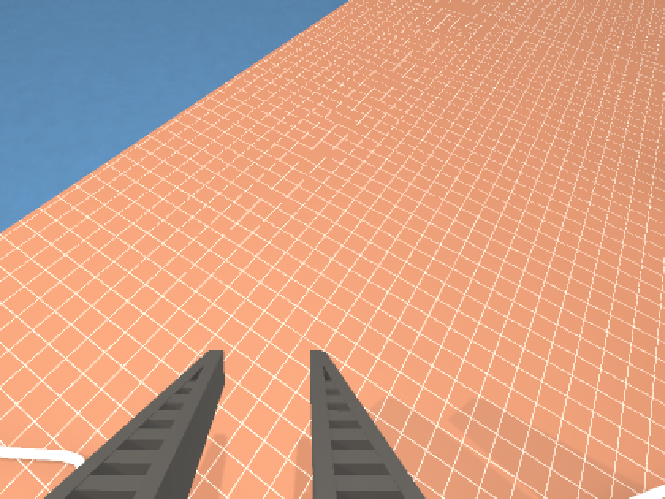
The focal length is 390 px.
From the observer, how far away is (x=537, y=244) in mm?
203

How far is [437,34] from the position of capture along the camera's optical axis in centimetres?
32.1

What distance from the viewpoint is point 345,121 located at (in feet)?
0.792

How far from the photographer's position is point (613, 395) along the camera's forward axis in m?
0.163

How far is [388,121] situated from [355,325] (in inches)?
5.56

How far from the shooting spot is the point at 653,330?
0.183 metres

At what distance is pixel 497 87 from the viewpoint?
11.17 inches

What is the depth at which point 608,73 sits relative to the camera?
31.3 cm

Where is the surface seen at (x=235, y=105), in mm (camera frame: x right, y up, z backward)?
(-61, 90, -238)

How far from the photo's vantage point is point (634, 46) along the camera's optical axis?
1.135ft

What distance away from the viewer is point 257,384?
14.6cm

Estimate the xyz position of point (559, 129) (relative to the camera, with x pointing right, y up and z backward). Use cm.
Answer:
(14.7, 7.9, -26.3)

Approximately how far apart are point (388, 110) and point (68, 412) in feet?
0.751

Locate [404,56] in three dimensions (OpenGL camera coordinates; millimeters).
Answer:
(54, 146, -295)

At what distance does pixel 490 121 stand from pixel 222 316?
21.0cm

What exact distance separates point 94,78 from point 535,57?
187.0 centimetres
